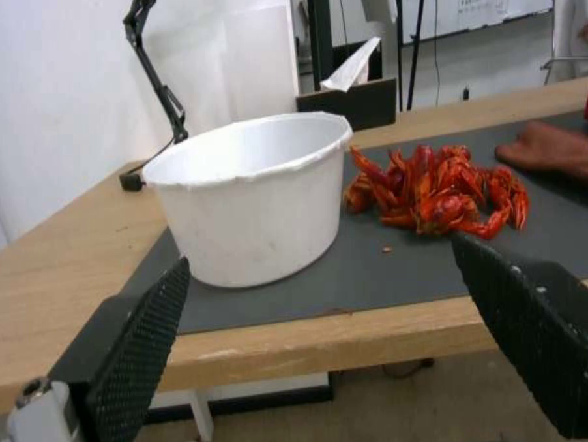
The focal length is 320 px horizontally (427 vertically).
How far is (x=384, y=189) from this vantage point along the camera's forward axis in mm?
400

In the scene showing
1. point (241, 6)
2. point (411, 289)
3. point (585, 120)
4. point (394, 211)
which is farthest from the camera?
point (241, 6)

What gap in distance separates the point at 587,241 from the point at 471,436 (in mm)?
885

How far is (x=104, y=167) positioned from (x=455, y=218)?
0.912m

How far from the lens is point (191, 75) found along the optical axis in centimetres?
84.6

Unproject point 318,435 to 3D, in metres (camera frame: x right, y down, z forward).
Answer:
(0.081, 0.527, 1.035)

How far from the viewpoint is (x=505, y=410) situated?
103.8 cm

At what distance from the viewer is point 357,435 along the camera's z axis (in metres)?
1.017

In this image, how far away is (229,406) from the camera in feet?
3.785

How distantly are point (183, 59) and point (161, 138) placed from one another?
17.8 centimetres

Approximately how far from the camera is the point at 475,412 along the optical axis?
40.92 inches

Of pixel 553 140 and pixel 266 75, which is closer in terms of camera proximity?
pixel 553 140

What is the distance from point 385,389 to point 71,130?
118.4cm

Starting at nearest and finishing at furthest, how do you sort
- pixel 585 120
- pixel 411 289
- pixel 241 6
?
pixel 411 289 < pixel 585 120 < pixel 241 6

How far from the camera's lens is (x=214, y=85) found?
850mm

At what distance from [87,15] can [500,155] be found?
95.1 centimetres

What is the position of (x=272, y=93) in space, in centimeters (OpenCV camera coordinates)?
(-5.5, -25.2, 83.9)

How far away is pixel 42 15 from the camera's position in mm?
795

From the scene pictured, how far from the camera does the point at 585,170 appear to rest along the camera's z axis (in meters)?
0.372

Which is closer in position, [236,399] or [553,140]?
[553,140]

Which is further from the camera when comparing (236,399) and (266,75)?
(236,399)

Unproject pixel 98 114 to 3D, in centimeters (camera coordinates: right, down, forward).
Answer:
(-54.7, -22.3, 88.3)

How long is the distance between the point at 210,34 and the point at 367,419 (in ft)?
3.283
